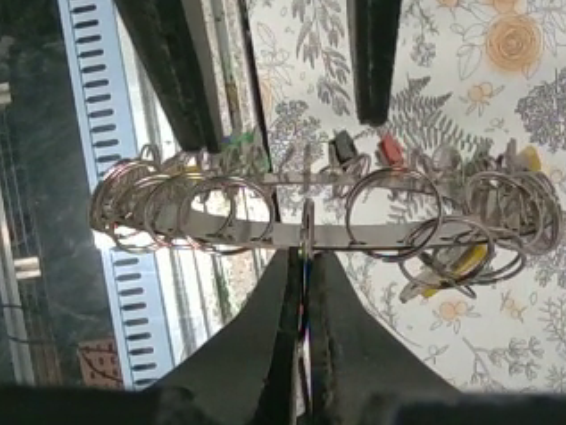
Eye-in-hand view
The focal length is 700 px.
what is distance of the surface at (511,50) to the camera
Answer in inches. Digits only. 18.8
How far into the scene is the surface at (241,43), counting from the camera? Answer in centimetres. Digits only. 49.5
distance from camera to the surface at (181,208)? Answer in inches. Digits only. 6.5
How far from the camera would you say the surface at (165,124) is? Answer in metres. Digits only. 0.505
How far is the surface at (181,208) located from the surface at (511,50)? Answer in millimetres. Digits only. 378
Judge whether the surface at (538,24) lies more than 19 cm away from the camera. yes
